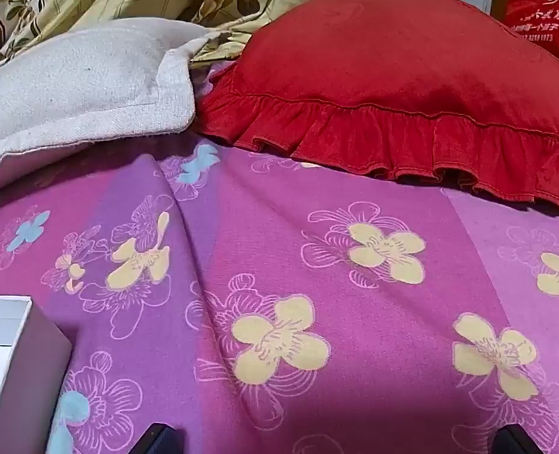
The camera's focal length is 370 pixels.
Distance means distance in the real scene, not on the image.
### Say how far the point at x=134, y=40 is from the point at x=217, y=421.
Around 13.4 in, point to point.

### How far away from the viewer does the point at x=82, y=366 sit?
5.2 in from the camera.

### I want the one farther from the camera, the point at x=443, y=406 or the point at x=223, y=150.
The point at x=223, y=150 is farther.

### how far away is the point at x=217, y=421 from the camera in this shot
4.1 in or so.

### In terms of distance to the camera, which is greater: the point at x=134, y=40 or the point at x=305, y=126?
The point at x=134, y=40, by depth.

